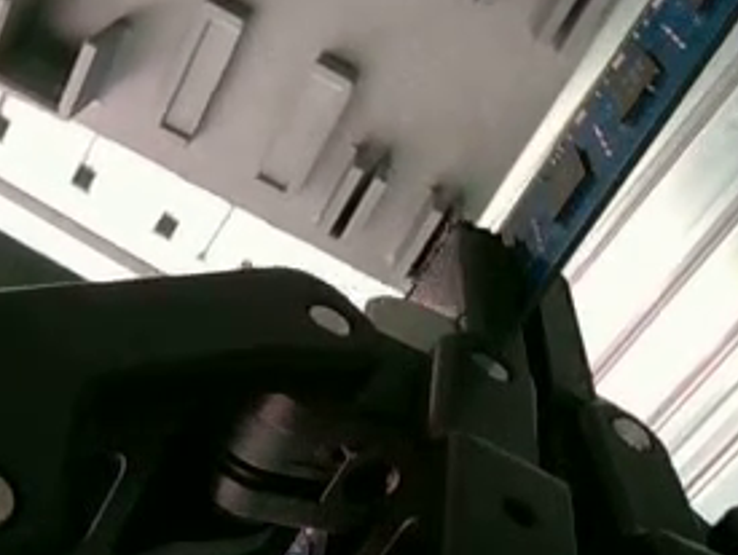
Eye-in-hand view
closer to viewer the spot at [513, 130] vs the spot at [578, 132]: the spot at [578, 132]
greater camera distance (the spot at [339, 387], the spot at [159, 197]): the spot at [159, 197]
distance from camera to the spot at [6, 202]: 46.7 centimeters
